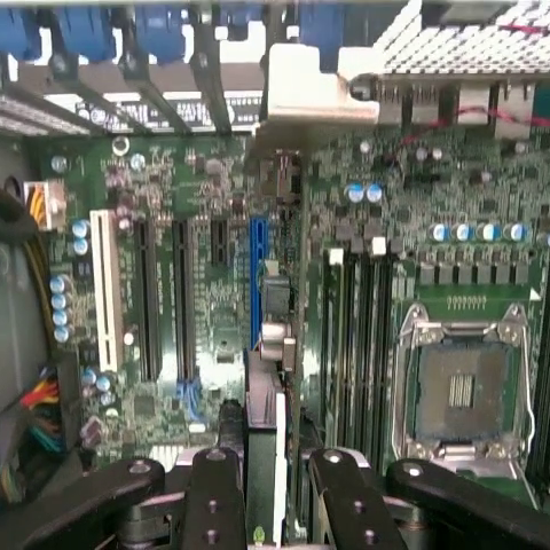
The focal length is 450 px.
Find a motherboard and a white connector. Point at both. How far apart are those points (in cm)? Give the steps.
Motherboard: at (419, 277), depth ≈ 24.2 cm
White connector: at (105, 268), depth ≈ 23.4 cm
Offset in the image plane ≈ 16.6 cm
Depth offset = 24.2 − 23.4 = 0.8 cm
Total distance = √(offset in the image plane² + depth offset²) = √(16.6² + 0.8²) = 16.6 cm
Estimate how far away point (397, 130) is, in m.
0.233
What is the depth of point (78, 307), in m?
0.250
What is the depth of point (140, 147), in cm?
23.7
